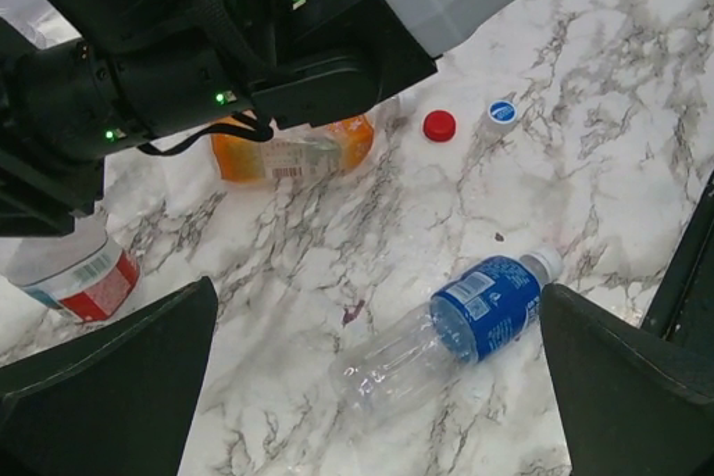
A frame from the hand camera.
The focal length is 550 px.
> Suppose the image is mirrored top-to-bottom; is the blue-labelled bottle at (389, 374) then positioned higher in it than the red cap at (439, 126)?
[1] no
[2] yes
[2]
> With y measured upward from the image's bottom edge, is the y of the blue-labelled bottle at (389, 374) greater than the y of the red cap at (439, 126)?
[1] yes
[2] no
[2]
